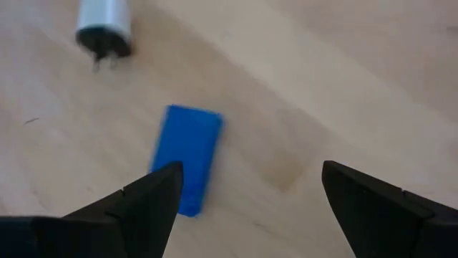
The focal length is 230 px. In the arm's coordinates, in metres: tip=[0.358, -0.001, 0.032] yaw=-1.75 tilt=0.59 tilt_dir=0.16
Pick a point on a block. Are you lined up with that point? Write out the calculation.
Block: at (187, 159)
Spot straight below the gripper: (261, 171)
Gap right in the image ≈ -0.042 m
Gap up in the image ≈ 0.007 m
Image right, in the arm's axes = (cos(yaw), sin(yaw)) = (cos(-1.75), sin(-1.75)) = (-0.178, -0.984)
Image up, in the arm's axes = (-sin(yaw), cos(yaw)) = (0.984, -0.178)
Move = gap right × image right + gap up × image up = -0.042 × (-0.178, -0.984) + 0.007 × (0.984, -0.178) = (0.014, 0.040) m
Goal = tip + move = (0.358, -0.001) + (0.014, 0.040) = (0.372, 0.039) m
Length of the move = √(0.014² + 0.040²) = 0.042 m
Lined up (within 0.02 m)? 0.042 ≥ 0.02, so no
